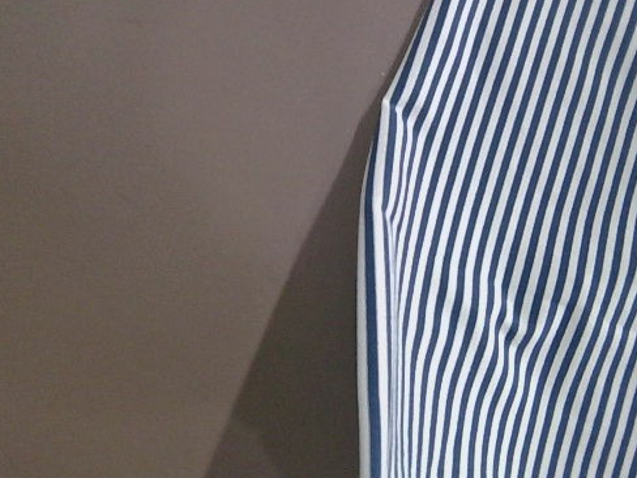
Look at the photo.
- What's the z-distance of the surface at (486, 220) from the camera in cm?
- 23 centimetres, roughly.
- How far away from the viewer does the surface at (249, 328) sit in cm?
- 22 centimetres, roughly.
- Report the point-to-point distance between the surface at (249, 328) and the surface at (15, 11). Report lengths in cm.
- The distance is about 14 centimetres.
- The surface at (444, 229) closer than 13 centimetres to the lens?
- No.
- Give an estimate of the distance between the surface at (68, 37) and the surface at (486, 220). Report lengths in cm.
- Around 17 centimetres, point to point.
- At what distance from the camera does the surface at (273, 284) appear in cm?
- It's roughly 22 centimetres from the lens.
- Camera distance of the surface at (396, 472) in cm?
- 21 centimetres or so.
